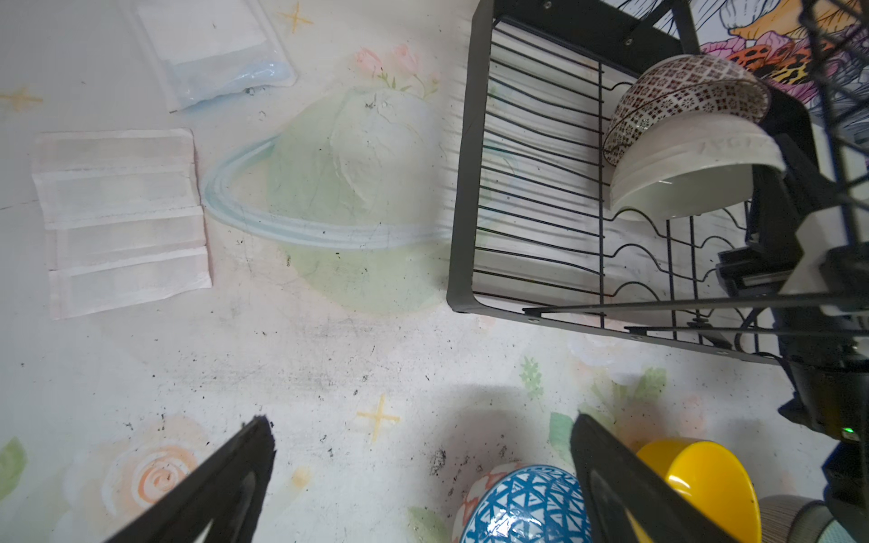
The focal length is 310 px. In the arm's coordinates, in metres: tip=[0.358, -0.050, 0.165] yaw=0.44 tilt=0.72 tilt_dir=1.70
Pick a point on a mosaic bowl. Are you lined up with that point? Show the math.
Mosaic bowl: pixel (681, 89)
Where the gripper would land, going straight down: (368, 374)
Offset right in the image ≈ 0.230 m
Offset up in the image ≈ 0.207 m
Image right, in the arm's axes = (cos(yaw), sin(yaw)) = (cos(0.44), sin(0.44)) = (0.905, 0.426)
Image up, in the arm's axes = (-sin(yaw), cos(yaw)) = (-0.426, 0.905)
Move = offset right * image right + offset up * image up = 0.230 * (0.905, 0.426) + 0.207 * (-0.426, 0.905) = (0.120, 0.285) m
Goal = tip + move = (0.358, -0.050) + (0.120, 0.285) = (0.478, 0.235) m
Distance to move = sqrt(0.120^2 + 0.285^2) = 0.309 m
Lined up (within 0.02 m)? 0.309 >= 0.02, so no
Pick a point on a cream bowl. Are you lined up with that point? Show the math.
Cream bowl: pixel (681, 164)
Where the gripper would land, going straight down: (368, 374)
Offset right in the image ≈ 0.221 m
Offset up in the image ≈ 0.146 m
Image right, in the arm's axes = (cos(yaw), sin(yaw)) = (cos(0.44), sin(0.44)) = (0.905, 0.426)
Image up, in the arm's axes = (-sin(yaw), cos(yaw)) = (-0.426, 0.905)
Move = offset right * image right + offset up * image up = 0.221 * (0.905, 0.426) + 0.146 * (-0.426, 0.905) = (0.138, 0.226) m
Goal = tip + move = (0.358, -0.050) + (0.138, 0.226) = (0.496, 0.176) m
Distance to move = sqrt(0.138^2 + 0.226^2) = 0.265 m
Lined up (within 0.02 m)? 0.265 >= 0.02, so no
